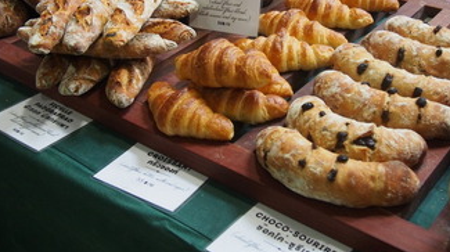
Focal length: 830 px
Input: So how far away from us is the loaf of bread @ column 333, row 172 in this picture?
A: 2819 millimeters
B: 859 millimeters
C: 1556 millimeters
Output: B: 859 millimeters
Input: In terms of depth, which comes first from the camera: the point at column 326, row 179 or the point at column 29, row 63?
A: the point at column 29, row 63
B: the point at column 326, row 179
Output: B: the point at column 326, row 179
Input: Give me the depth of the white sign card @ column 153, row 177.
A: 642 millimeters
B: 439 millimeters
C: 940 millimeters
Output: C: 940 millimeters
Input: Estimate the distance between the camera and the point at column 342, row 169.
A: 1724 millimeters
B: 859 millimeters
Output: B: 859 millimeters
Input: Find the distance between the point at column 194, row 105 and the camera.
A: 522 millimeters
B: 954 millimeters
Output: B: 954 millimeters
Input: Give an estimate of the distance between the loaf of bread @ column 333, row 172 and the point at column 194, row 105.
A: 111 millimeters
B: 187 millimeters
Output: B: 187 millimeters
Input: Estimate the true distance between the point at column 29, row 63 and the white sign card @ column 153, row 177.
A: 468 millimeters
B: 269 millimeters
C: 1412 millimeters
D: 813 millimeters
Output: B: 269 millimeters
